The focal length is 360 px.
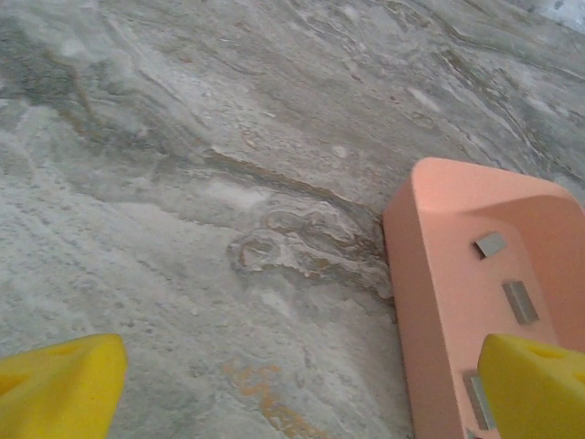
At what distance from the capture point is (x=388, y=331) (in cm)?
19.5

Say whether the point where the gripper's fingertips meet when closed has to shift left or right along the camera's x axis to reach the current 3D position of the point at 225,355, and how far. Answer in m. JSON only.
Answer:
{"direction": "left", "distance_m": 0.034}

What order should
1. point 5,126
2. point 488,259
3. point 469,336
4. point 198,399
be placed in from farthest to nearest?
point 488,259
point 469,336
point 5,126
point 198,399

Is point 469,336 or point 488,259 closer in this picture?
point 469,336

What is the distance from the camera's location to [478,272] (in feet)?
0.763

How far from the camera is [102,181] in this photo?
0.183 metres

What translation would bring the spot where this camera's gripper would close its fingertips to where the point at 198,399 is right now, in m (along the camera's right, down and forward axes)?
(-0.043, 0.041, 0.059)

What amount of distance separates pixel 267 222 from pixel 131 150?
0.085 meters

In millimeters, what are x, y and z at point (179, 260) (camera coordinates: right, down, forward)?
(-58, 20, 177)

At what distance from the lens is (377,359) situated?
18.5cm

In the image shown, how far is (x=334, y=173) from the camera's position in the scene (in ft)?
0.770

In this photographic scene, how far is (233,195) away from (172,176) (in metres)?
0.035

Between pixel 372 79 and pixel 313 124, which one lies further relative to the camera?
pixel 372 79

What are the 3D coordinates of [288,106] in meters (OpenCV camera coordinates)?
(-0.006, -0.079, 0.249)

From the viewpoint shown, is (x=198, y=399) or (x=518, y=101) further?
(x=518, y=101)

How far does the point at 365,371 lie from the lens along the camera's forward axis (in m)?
0.180

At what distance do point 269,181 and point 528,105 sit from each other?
0.996 feet

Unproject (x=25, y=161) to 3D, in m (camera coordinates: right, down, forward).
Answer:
(-0.134, -0.029, 0.175)

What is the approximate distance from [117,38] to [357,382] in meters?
0.251

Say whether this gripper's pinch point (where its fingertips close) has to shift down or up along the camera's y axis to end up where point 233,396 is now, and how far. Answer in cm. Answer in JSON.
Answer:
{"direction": "down", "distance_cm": 4.2}

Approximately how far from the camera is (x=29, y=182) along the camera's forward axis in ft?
0.560

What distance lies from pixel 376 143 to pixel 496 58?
0.234 meters

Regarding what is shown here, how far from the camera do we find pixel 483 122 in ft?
1.046

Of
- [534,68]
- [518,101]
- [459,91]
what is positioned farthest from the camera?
[534,68]

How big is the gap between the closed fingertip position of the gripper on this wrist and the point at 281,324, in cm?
8.7

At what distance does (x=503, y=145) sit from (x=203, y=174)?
260 mm

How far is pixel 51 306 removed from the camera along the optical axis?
150 mm
